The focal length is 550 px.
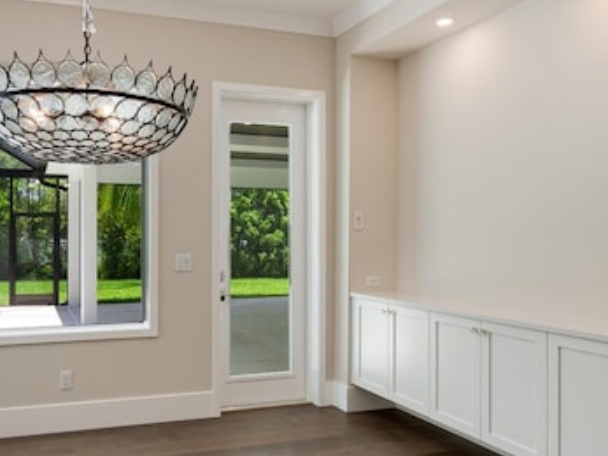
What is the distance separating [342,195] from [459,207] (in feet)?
2.75

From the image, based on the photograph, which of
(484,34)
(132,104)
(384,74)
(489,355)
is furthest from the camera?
(384,74)

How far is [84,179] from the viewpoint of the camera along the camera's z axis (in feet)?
12.2

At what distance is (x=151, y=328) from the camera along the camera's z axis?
3776 millimetres

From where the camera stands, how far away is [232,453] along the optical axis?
132 inches

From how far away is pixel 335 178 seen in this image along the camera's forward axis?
4.41m

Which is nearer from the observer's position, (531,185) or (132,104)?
(132,104)

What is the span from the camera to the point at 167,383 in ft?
12.6

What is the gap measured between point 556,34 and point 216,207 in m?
2.28

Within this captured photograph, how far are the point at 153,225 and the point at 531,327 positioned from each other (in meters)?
2.34

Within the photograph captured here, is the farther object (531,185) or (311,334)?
(311,334)

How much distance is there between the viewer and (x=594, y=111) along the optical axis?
10.4 ft

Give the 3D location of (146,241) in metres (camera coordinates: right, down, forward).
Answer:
(-1.14, 0.10, 3.85)

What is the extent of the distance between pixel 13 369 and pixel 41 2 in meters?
2.43

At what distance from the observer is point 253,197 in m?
4.32

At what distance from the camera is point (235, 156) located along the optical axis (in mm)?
4255

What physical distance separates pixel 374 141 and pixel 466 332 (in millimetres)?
1712

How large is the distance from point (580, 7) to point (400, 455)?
8.78ft

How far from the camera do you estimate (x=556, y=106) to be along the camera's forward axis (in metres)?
3.36

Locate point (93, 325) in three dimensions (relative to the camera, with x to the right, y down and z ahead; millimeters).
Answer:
(-1481, 687, 3704)

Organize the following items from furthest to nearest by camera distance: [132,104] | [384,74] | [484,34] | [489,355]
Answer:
1. [384,74]
2. [484,34]
3. [489,355]
4. [132,104]

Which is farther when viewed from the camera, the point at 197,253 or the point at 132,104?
the point at 197,253

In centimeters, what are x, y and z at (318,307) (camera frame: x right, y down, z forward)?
(8, 62, 437)
